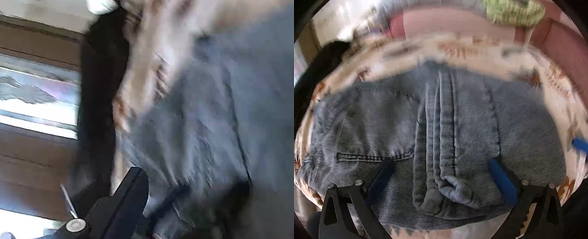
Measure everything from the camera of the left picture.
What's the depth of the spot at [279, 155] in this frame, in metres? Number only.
0.188

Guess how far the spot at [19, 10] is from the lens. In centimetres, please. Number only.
131.8

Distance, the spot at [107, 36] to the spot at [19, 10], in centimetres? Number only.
78.8

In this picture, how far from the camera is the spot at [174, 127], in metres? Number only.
0.367

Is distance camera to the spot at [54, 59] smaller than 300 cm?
yep

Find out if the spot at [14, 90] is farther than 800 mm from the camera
yep

